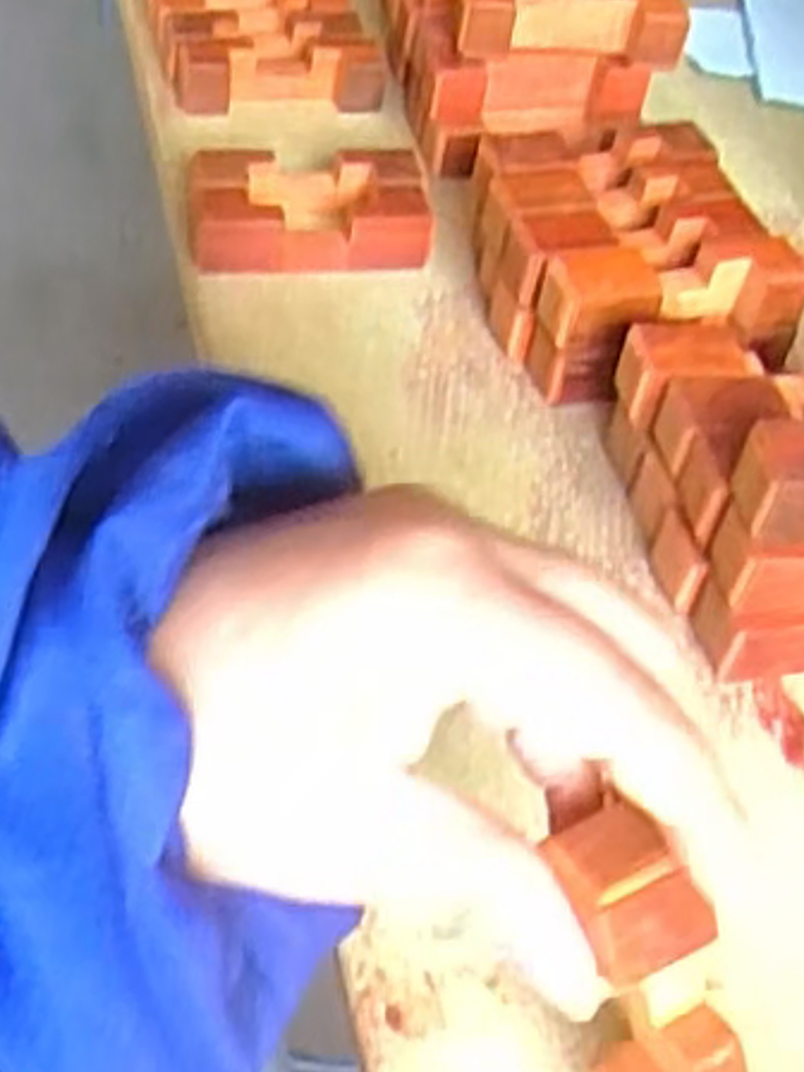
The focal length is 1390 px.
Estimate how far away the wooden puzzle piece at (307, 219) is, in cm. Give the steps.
Edge pixels: (183, 212), (432, 212)
True size ≈ 8.2 cm
Apparent size = 432 − 183 = 249 px
Depth = focal length × true size / apparent size = 1390 × 8.2 / 249 = 45.8 cm
